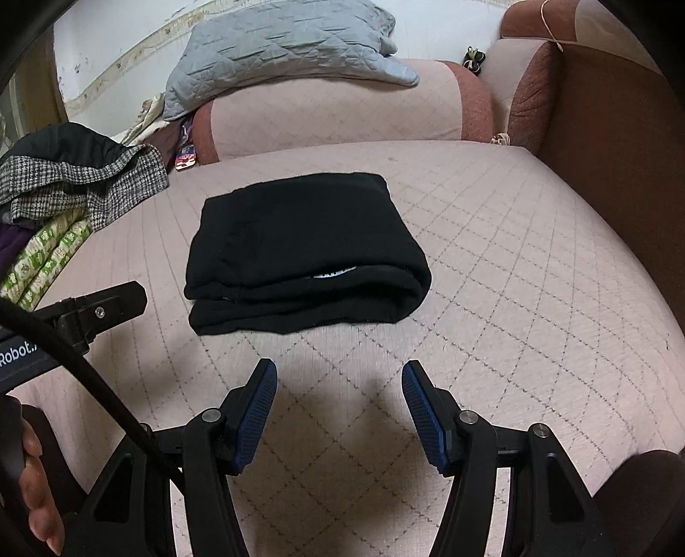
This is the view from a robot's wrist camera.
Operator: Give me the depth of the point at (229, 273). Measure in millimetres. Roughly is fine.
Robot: 187
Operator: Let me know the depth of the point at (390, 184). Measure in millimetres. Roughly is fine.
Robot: 341
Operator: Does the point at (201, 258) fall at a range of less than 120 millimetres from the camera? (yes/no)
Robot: No.
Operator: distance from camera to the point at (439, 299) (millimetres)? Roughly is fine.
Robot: 202
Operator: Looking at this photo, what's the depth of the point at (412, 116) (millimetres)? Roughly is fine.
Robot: 490
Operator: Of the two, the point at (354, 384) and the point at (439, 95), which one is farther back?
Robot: point at (439, 95)
